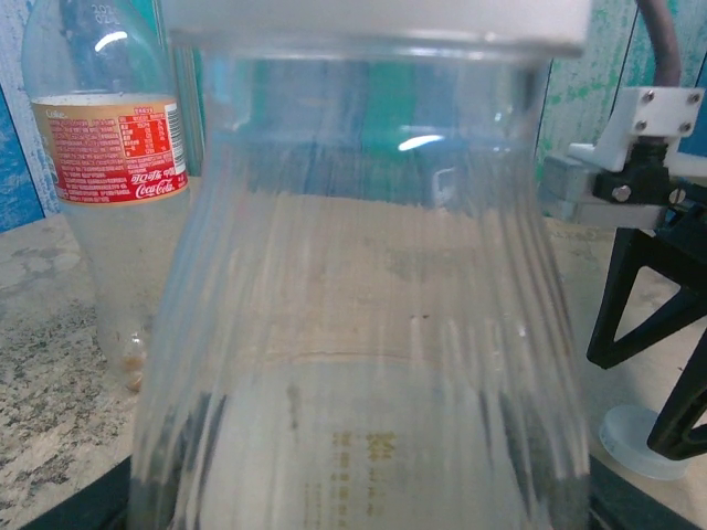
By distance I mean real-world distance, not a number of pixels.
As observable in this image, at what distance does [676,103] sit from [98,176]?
0.760 feet

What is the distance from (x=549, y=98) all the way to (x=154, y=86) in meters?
0.510

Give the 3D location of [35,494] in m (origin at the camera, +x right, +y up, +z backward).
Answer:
(-0.147, -0.105, -0.196)

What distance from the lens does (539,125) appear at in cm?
56.1

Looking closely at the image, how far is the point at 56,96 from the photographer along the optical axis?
0.597ft

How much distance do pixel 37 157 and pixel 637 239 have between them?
2.034ft

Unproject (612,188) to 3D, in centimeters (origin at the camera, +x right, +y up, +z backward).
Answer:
(9.5, 2.8, -15.8)

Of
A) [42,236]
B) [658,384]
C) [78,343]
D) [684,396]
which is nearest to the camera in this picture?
[684,396]

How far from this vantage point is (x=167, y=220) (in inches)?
8.76

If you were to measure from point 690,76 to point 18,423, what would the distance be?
70.3cm

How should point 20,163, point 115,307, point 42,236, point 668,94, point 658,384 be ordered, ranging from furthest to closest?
point 20,163
point 42,236
point 658,384
point 115,307
point 668,94

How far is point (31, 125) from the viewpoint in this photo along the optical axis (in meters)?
0.506

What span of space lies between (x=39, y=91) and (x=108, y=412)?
168 mm

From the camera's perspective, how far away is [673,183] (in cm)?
15.4

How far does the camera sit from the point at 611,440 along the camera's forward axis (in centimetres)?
22.2

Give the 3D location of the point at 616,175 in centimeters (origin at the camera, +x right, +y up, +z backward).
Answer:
(9.6, 3.3, -15.7)

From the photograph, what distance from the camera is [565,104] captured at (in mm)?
549

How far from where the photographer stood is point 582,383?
0.270 metres

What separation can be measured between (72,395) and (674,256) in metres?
0.342

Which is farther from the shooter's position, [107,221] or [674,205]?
[107,221]

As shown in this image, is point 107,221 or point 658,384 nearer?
point 107,221

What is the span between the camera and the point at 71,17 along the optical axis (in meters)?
0.180

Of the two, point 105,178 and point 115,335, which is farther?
point 115,335
